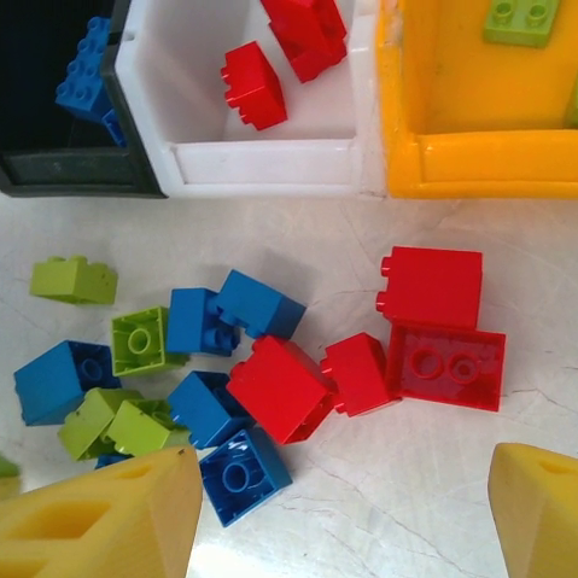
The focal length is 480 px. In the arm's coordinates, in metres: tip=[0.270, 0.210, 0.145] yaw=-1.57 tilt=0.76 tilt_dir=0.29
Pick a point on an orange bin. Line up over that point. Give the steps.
Orange bin: at (535, 163)
Where the gripper would land: (421, 440)
Gap right in the picture ≈ 0.057 m
Gap up in the picture ≈ 0.107 m
Picture right, in the arm's axes = (cos(yaw), sin(yaw)) = (cos(-1.57), sin(-1.57)) = (0.001, -1.000)
Picture up, in the arm's axes = (-sin(yaw), cos(yaw)) = (1.000, 0.001)
Move = gap right · picture right + gap up · picture up = 0.057 · (0.001, -1.000) + 0.107 · (1.000, 0.001) = (0.107, -0.057) m
New position = tip + move = (0.270, 0.210) + (0.107, -0.057) = (0.377, 0.153) m
Distance to move = √(0.107² + (-0.057)²) = 0.121 m
Lined up before the move (within 0.02 m)? 0.121 ≥ 0.02, so no
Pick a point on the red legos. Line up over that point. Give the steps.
Red legos: at (432, 332)
Where the gripper would land: (421, 440)
Gap right in the picture ≈ 0.010 m
Gap up in the picture ≈ 0.045 m
Picture right, in the arm's axes = (cos(yaw), sin(yaw)) = (cos(-1.57), sin(-1.57)) = (0.001, -1.000)
Picture up, in the arm's axes = (-sin(yaw), cos(yaw)) = (1.000, 0.001)
Move = gap right · picture right + gap up · picture up = 0.010 · (0.001, -1.000) + 0.045 · (1.000, 0.001) = (0.045, -0.010) m
New position = tip + move = (0.270, 0.210) + (0.045, -0.010) = (0.315, 0.200) m
Distance to move = √(0.045² + (-0.010)²) = 0.046 m
Lined up before the move (within 0.02 m)? 0.046 ≥ 0.02, so no
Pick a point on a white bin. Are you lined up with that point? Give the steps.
White bin: at (257, 163)
Where the gripper would land: (421, 440)
Gap right in the picture ≈ -0.064 m
Gap up in the picture ≈ 0.127 m
Picture right, in the arm's axes = (cos(yaw), sin(yaw)) = (cos(-1.57), sin(-1.57)) = (0.001, -1.000)
Picture up, in the arm's axes = (-sin(yaw), cos(yaw)) = (1.000, 0.001)
Move = gap right · picture right + gap up · picture up = -0.064 · (0.001, -1.000) + 0.127 · (1.000, 0.001) = (0.127, 0.064) m
New position = tip + move = (0.270, 0.210) + (0.127, 0.064) = (0.397, 0.274) m
Distance to move = √(0.127² + 0.064²) = 0.142 m
Lined up (within 0.02 m)? 0.142 ≥ 0.02, so no
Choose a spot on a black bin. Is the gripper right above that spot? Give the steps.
Black bin: at (28, 169)
Where the gripper would land: (421, 440)
Gap right in the picture ≈ -0.213 m
Gap up in the picture ≈ 0.152 m
Picture right, in the arm's axes = (cos(yaw), sin(yaw)) = (cos(-1.57), sin(-1.57)) = (0.001, -1.000)
Picture up, in the arm's axes = (-sin(yaw), cos(yaw)) = (1.000, 0.001)
Move = gap right · picture right + gap up · picture up = -0.213 · (0.001, -1.000) + 0.152 · (1.000, 0.001) = (0.152, 0.213) m
New position = tip + move = (0.270, 0.210) + (0.152, 0.213) = (0.422, 0.423) m
Distance to move = √(0.152² + 0.213²) = 0.262 m
Lined up (within 0.02 m)? 0.262 ≥ 0.02, so no
